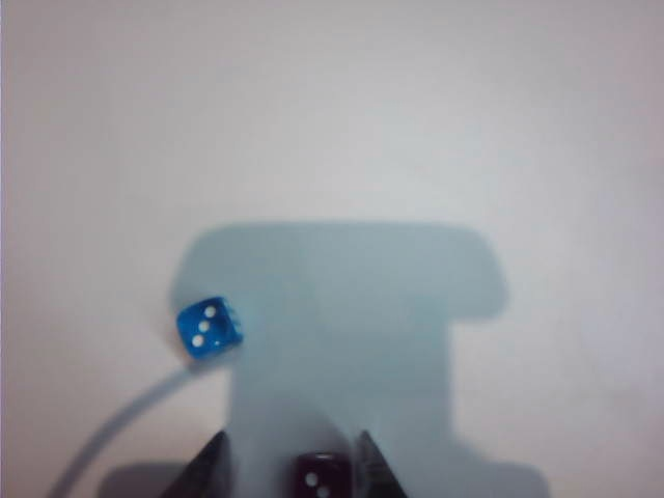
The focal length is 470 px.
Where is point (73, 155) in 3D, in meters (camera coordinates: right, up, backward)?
(-0.073, 0.026, -0.131)

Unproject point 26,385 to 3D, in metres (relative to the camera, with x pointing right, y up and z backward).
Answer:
(-0.077, -0.034, -0.116)

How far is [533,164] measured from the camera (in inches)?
5.10

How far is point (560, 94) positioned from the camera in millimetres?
135

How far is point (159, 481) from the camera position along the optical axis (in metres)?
0.11

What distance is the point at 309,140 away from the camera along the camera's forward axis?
5.18 inches

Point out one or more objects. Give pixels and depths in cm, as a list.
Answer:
- purple dice (319, 474): 10.3 cm

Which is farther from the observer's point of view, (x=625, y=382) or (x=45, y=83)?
(x=45, y=83)

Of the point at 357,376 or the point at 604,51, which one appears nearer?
the point at 357,376

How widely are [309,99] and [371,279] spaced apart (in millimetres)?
55

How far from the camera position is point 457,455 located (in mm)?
112

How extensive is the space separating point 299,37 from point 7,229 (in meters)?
0.10

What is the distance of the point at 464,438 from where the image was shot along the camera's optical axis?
4.44 inches

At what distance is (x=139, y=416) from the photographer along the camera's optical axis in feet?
0.38

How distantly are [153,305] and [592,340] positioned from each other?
0.364 feet

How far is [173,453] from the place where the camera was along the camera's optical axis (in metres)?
0.11

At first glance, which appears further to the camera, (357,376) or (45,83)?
(45,83)

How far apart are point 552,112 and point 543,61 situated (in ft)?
0.05
